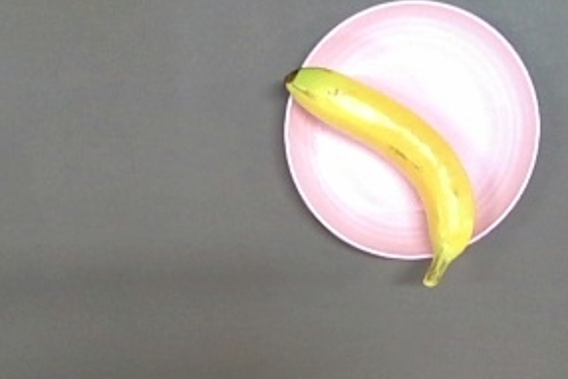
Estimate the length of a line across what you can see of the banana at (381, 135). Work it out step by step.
Actual size ≈ 16.4 cm
Edges: (337, 72), (463, 251)
Size in pixels = √((463 − 337)² + (251 − 72)²) = 219 px
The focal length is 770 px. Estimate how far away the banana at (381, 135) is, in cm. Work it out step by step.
Depth = focal length × actual size / size in pixels = 770 × 16.4 / 219 = 57.7 cm
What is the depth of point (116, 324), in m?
0.648
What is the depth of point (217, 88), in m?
0.608
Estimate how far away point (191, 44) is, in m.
0.601
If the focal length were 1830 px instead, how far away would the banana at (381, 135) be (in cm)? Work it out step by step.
Depth = focal length × actual size / size in pixels = 1830 × 16.4 / 219 = 137.0 cm
